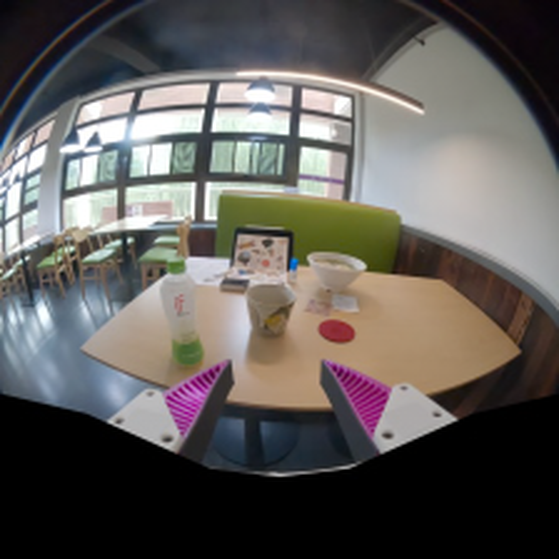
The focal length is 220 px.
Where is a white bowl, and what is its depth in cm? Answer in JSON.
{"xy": [333, 278], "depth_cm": 66.5}
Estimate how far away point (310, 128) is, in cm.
282.1
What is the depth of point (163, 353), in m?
0.368
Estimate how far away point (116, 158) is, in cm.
222.7
